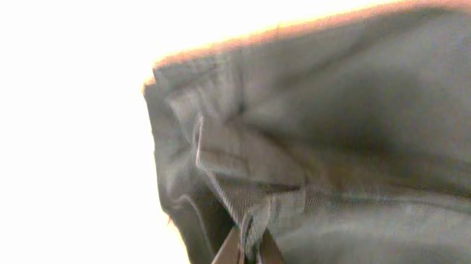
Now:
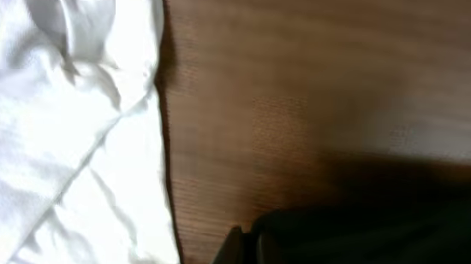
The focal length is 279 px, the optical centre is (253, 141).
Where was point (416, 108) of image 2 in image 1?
out of view
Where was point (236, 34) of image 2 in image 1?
out of view
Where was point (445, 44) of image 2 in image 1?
out of view
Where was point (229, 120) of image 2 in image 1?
out of view
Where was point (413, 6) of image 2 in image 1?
out of view
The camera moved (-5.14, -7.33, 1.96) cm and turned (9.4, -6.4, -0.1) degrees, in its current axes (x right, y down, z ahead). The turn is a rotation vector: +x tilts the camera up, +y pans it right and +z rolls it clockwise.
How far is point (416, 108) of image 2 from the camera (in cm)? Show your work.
Match in image 1: out of view, so can't triangulate
Estimated depth ≈ 17.4 cm
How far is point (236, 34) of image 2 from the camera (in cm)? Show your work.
Match in image 1: out of view, so can't triangulate
Estimated depth ≈ 15.4 cm
